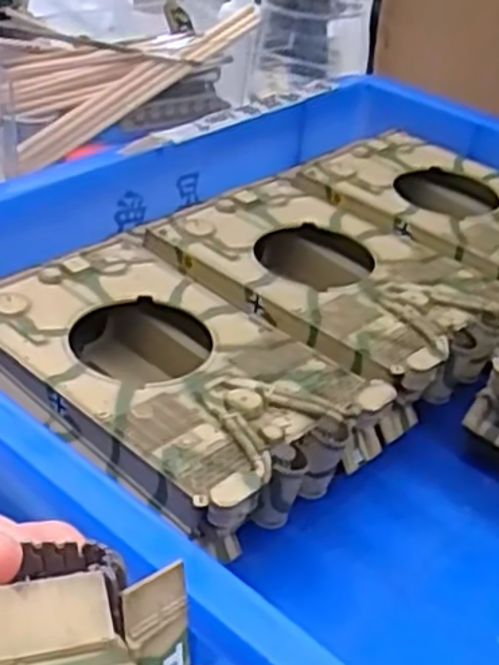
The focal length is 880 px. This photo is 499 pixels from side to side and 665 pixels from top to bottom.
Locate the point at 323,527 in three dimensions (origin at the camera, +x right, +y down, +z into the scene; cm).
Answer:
(2.8, 7.6, 33.9)

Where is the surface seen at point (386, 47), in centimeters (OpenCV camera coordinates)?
(9.3, -19.4, 64.2)

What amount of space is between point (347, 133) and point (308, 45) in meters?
0.101

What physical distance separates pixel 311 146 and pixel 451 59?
0.189 m

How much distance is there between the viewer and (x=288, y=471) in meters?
0.283

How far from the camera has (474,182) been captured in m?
0.495

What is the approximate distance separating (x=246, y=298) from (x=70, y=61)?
0.274m

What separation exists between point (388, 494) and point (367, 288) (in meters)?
0.089

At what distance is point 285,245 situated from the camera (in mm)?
432

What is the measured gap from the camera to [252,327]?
13.84 inches

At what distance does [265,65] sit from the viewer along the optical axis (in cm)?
61.6

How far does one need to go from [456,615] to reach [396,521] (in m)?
0.046

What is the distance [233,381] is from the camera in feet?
1.052

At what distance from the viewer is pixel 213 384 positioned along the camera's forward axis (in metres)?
0.318

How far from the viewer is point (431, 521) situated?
348 mm

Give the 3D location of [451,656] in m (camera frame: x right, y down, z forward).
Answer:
(0.068, 0.110, 0.296)

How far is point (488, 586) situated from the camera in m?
0.323
